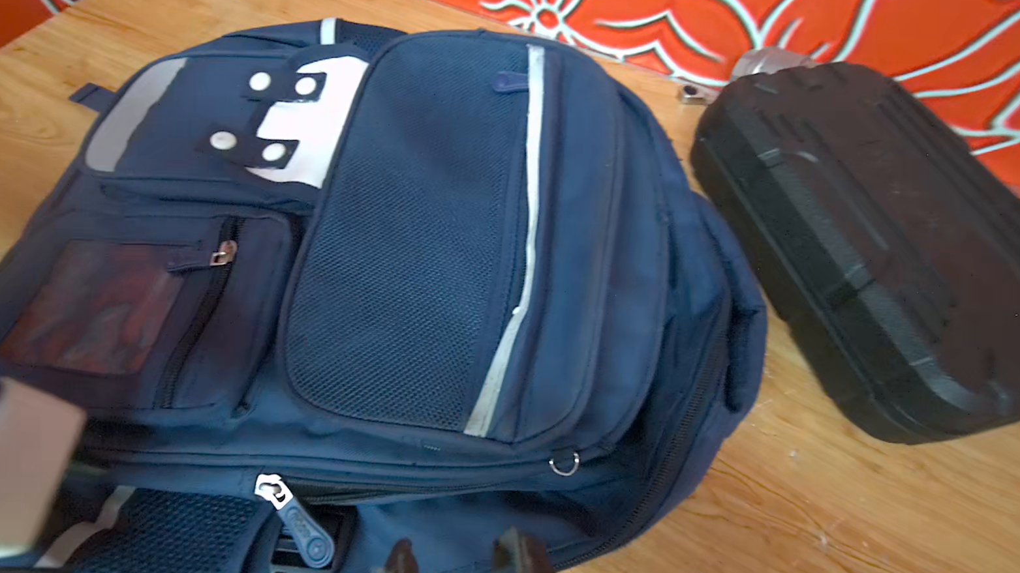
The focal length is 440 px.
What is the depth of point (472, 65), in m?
0.28
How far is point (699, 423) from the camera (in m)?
0.20
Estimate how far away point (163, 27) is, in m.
0.47
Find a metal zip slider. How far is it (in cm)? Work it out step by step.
Pixel: (312, 539)
Opposite edges: (263, 474), (328, 564)
Apparent size = √((328 − 263)² + (564 − 474)²) = 111 px
True size ≈ 4.7 cm
Depth = focal length × true size / apparent size = 440 × 4.7 / 111 = 18.6 cm
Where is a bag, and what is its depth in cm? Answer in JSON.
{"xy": [382, 292], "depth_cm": 21.9}
